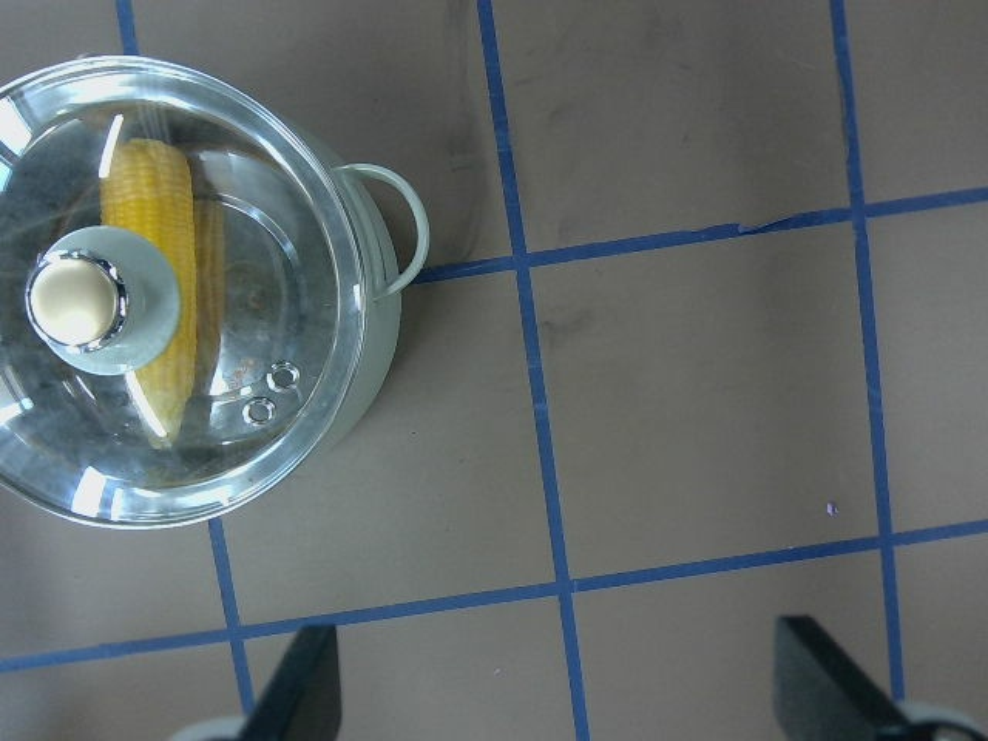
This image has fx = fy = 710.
What forward distance along the gripper's axis separates the fingertips from the lid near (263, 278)?
269 mm
Which way is the corn, left or right of the gripper jaws?
Left
In the wrist camera's image, what's the vertical gap between the corn and the gripper's pointing direction?
Up by 122 mm
Relative to the gripper's current aim, how far over and up or down is the lid?
Left by 151 mm, then up by 88 mm
